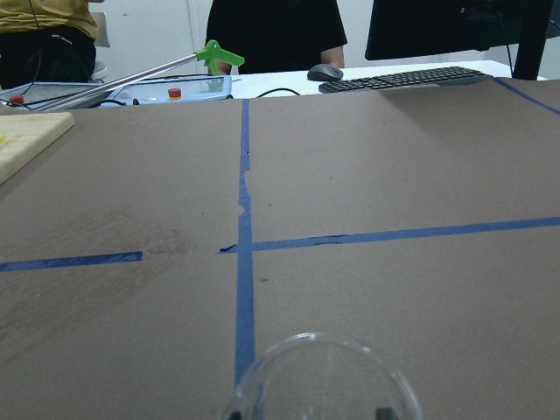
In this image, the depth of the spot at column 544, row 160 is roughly 394 millimeters.
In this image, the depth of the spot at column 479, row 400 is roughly 177 millimeters.
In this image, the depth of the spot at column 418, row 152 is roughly 421 millimeters.
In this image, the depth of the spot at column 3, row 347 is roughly 213 millimeters.
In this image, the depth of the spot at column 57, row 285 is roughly 256 millimeters.
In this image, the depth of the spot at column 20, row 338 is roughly 219 millimeters.
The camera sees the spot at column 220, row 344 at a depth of 210 millimeters.
